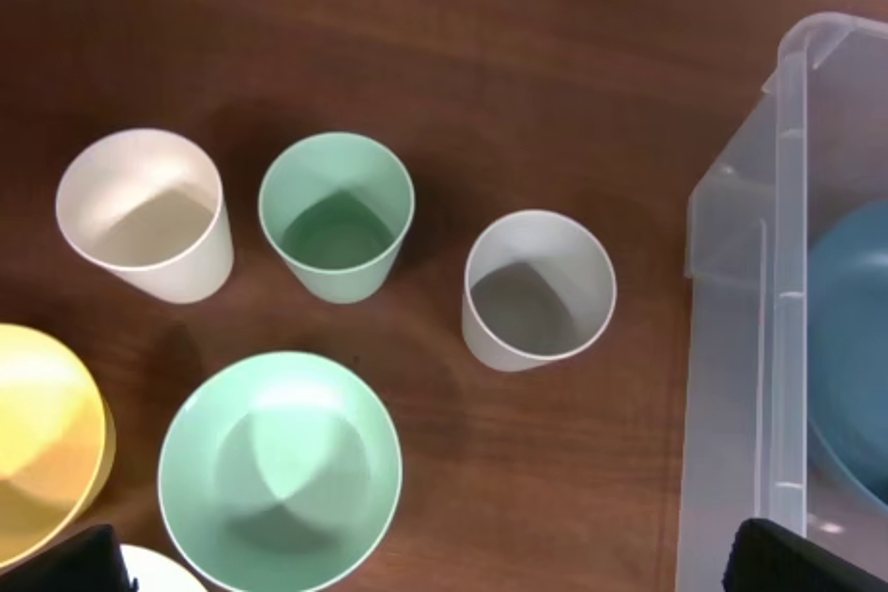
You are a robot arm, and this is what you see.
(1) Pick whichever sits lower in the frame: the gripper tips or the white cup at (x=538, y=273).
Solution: the gripper tips
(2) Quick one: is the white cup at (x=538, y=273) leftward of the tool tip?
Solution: nope
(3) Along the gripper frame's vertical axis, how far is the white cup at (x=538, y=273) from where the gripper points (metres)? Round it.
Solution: 0.06 down
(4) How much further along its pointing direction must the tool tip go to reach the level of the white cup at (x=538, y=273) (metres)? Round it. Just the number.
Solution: 0.28
